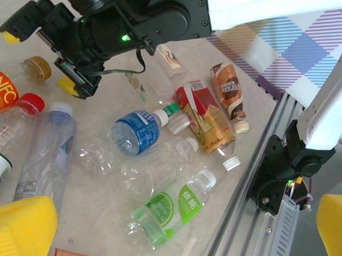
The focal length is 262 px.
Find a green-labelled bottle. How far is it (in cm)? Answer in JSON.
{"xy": [175, 205], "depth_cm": 35.9}
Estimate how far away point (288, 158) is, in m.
0.50
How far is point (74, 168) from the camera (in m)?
0.38
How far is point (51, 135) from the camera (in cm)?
34.7
